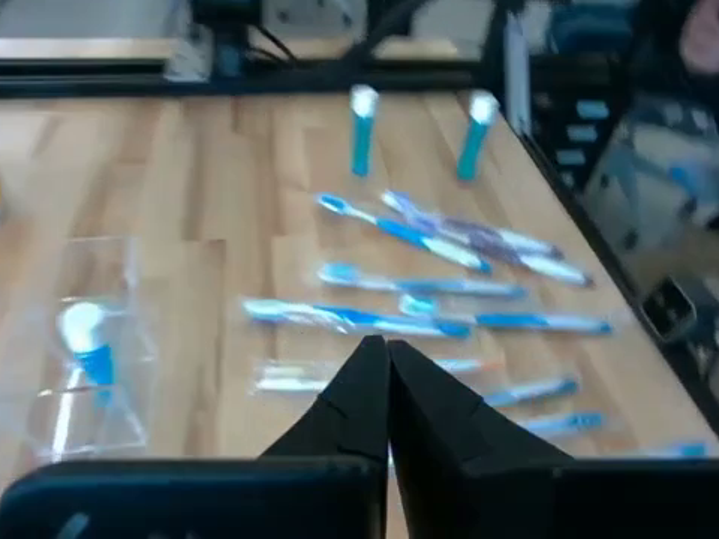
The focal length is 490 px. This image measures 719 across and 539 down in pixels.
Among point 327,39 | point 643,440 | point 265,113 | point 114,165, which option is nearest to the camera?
point 643,440

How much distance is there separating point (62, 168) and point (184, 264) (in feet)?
0.69

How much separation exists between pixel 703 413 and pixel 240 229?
42.0 centimetres

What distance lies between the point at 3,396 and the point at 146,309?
0.12 m

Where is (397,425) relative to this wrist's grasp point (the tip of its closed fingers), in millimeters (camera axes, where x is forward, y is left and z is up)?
(-22, -1, -8)

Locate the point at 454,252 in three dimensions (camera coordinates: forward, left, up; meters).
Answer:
(0.467, -0.090, 0.016)

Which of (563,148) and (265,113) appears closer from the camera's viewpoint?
(265,113)

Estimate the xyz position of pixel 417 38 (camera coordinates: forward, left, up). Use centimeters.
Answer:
(80.9, -9.4, 38.4)

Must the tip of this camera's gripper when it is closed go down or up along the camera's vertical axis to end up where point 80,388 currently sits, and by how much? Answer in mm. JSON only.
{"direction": "down", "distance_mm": 67}

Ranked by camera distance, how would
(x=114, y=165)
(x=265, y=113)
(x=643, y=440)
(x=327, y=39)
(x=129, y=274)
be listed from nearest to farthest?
1. (x=643, y=440)
2. (x=129, y=274)
3. (x=114, y=165)
4. (x=265, y=113)
5. (x=327, y=39)

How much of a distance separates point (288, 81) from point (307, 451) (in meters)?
0.66

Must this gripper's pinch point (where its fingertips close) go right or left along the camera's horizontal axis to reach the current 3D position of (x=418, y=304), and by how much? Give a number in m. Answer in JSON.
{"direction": "right", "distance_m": 0.043}

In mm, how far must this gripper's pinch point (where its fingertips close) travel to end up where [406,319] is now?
298

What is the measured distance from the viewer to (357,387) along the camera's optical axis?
0.08 metres

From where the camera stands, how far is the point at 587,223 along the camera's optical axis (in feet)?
1.72

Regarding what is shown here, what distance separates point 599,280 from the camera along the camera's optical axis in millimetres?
468

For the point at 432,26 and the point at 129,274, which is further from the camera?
the point at 432,26

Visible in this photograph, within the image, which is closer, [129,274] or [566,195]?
[129,274]

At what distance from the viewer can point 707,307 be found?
38.3 centimetres

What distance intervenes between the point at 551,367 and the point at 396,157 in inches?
11.90

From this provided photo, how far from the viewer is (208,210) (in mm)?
488

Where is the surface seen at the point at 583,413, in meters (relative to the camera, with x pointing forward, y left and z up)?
(0.368, -0.168, -0.109)

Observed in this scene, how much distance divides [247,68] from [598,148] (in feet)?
1.85

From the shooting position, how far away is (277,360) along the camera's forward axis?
376 millimetres

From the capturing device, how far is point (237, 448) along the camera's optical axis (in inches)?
12.88

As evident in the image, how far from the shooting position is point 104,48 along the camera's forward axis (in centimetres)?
68.2

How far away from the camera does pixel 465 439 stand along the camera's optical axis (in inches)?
2.50
